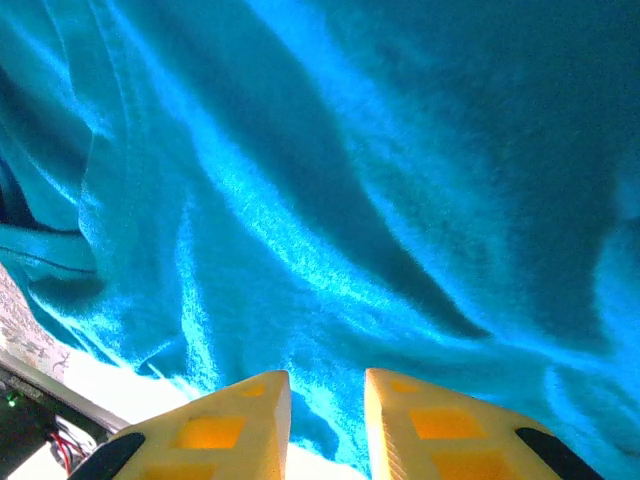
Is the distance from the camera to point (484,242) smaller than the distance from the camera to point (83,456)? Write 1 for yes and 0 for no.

1

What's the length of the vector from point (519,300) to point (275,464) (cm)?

5.9cm.

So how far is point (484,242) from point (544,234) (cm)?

1.1cm.

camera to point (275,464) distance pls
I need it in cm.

6.8cm.

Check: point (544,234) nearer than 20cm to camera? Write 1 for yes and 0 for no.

1

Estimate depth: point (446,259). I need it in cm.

8.7cm.

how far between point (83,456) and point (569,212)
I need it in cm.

44.9cm.

